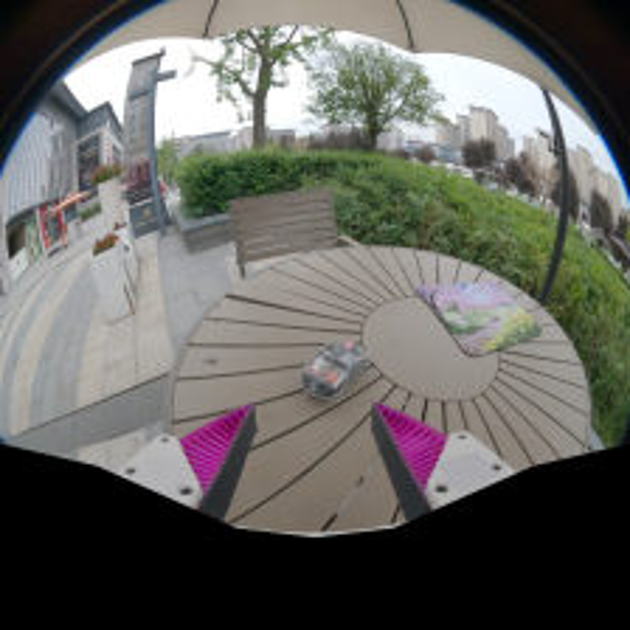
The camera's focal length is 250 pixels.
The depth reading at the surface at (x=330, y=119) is 4.46 m.
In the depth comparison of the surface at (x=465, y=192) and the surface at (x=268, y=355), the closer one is the surface at (x=268, y=355).
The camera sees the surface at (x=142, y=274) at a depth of 2.53 m.
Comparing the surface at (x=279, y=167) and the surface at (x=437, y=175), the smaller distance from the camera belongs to the surface at (x=437, y=175).
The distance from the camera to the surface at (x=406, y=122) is 4.47 m.
